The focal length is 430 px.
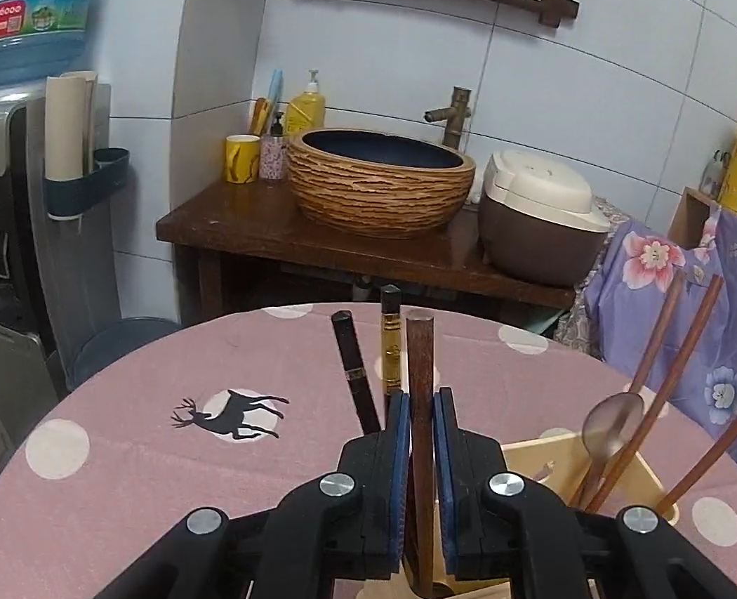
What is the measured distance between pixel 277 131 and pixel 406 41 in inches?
15.35

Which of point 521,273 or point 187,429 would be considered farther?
point 521,273

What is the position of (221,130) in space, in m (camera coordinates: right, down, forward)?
(-0.353, -0.390, 0.915)

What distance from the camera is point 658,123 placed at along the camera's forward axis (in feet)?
3.053

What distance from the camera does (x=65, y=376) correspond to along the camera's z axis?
2.342 ft

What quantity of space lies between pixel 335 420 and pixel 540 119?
95.9 centimetres

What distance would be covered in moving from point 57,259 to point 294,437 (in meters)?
0.612

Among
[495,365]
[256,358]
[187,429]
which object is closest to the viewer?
[187,429]

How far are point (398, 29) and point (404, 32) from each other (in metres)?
0.019

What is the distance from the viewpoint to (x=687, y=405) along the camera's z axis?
64.0 centimetres

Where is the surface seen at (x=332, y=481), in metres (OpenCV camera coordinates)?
(-0.008, 0.036, 0.080)

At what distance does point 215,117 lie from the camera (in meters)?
0.867

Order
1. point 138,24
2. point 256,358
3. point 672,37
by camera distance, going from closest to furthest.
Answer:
point 256,358, point 138,24, point 672,37

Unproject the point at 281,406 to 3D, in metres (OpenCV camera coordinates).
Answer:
(-0.085, 0.102, 0.400)

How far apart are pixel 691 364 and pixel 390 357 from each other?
2.560 feet

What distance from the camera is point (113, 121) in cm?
70.2

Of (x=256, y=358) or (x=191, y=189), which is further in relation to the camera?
(x=191, y=189)

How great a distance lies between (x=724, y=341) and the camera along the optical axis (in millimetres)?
733

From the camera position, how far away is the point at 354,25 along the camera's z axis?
92.3 cm

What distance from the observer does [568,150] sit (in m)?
1.019

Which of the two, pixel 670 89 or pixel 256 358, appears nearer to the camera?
pixel 256 358

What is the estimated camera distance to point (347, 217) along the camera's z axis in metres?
0.748

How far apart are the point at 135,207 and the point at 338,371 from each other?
62.6 cm
